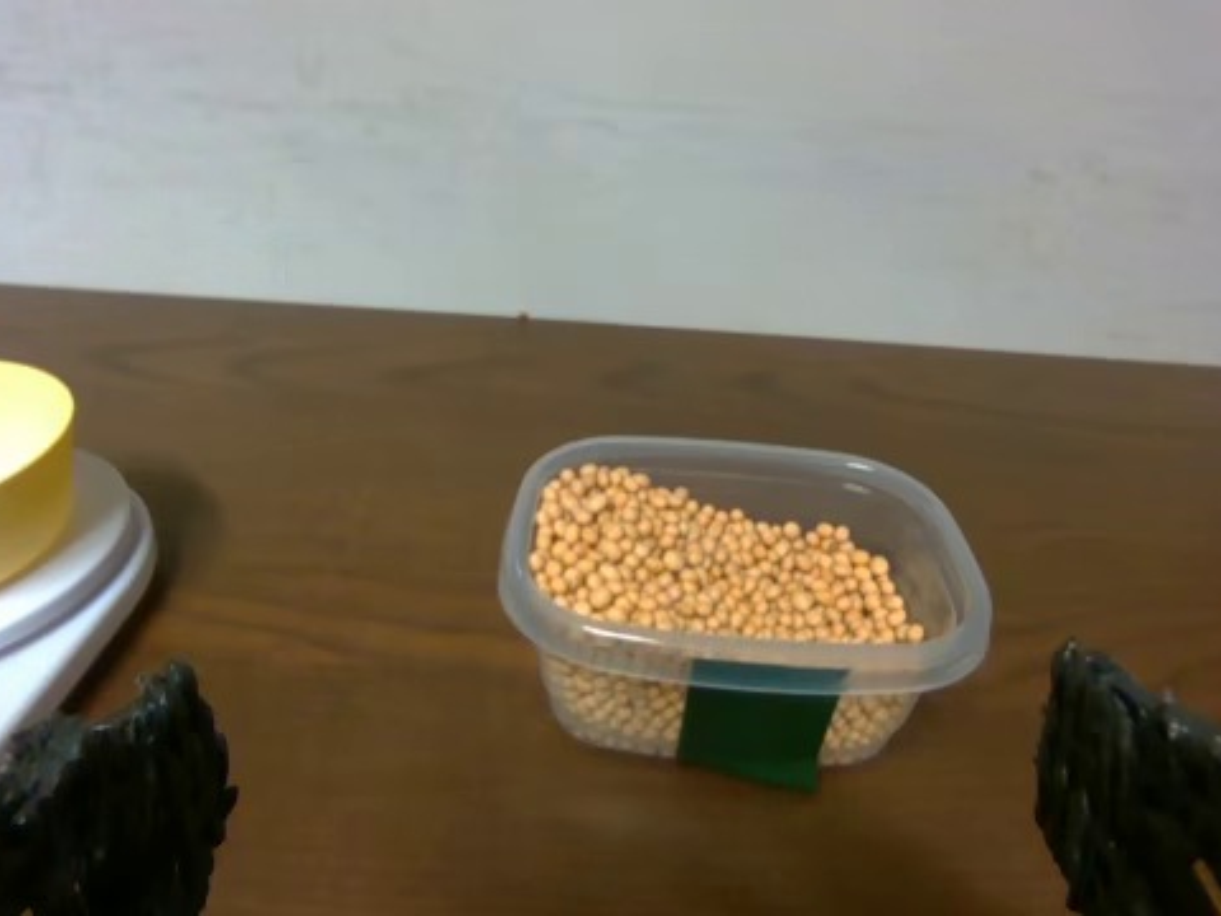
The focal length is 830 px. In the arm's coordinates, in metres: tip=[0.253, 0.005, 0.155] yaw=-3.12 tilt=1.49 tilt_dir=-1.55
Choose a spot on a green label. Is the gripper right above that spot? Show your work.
Green label: pixel (754, 721)
Going straight down, the gripper lands: below the image
Error right in the image ≈ 0.051 m
Error up in the image ≈ 0.121 m
Image right, in the arm's axes = (cos(yaw), sin(yaw)) = (cos(-3.12), sin(-3.12)) = (-1.000, -0.022)
Image up, in the arm's axes = (-sin(yaw), cos(yaw)) = (0.022, -1.000)
Move = error right × image right + error up × image up = 0.051 × (-1.000, -0.022) + 0.121 × (0.022, -1.000) = (-0.048, -0.122) m
New position = tip + move = (0.253, 0.005) + (-0.048, -0.122) = (0.205, -0.117) m
Distance to move = √((-0.048)² + (-0.122)²) = 0.131 m
Lined up (within 0.02 m)? 0.131 ≥ 0.02, so no
